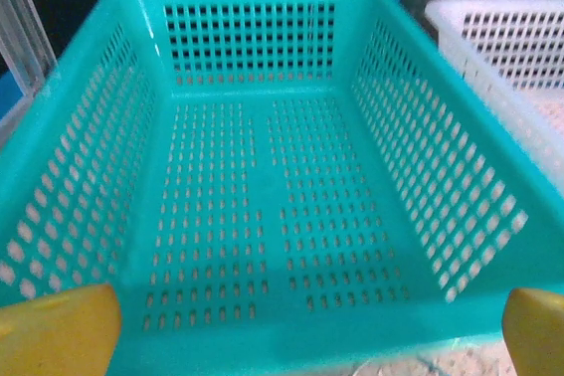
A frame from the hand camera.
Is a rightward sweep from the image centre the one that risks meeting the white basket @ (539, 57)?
yes
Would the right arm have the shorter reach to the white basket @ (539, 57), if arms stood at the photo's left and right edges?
yes
